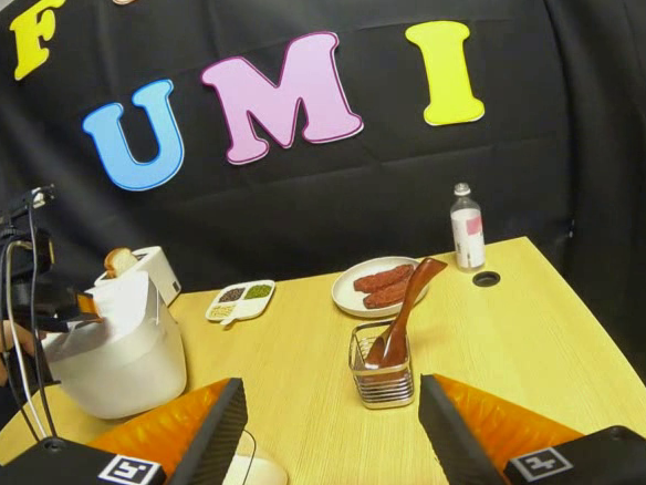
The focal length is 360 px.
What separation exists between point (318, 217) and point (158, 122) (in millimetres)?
514

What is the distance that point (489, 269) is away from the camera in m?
0.650

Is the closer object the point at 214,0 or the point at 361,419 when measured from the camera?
the point at 361,419

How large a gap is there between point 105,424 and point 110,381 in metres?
0.170

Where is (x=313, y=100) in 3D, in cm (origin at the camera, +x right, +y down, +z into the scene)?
(-2.3, -38.0, 77.9)

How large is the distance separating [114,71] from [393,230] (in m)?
0.921

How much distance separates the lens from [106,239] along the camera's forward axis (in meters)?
0.933

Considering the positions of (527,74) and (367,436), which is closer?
(367,436)

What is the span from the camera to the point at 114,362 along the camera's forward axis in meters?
0.429

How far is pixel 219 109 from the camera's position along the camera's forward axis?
0.796 meters

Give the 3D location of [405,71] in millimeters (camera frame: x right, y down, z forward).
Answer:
(194, -456, 732)

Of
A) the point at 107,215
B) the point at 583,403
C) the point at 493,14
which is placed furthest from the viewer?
the point at 107,215

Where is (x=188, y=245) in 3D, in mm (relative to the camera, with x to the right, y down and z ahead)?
(-378, 11, 951)

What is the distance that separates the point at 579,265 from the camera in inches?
33.66

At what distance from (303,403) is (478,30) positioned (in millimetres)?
972

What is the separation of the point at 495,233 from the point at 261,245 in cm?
63.4

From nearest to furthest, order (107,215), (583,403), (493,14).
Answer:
1. (583,403)
2. (493,14)
3. (107,215)

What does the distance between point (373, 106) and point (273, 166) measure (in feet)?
0.962

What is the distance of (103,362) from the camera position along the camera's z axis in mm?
420

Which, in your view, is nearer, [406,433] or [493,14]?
[406,433]

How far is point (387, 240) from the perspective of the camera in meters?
0.914

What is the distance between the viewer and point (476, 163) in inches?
31.88

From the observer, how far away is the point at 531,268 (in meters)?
0.602
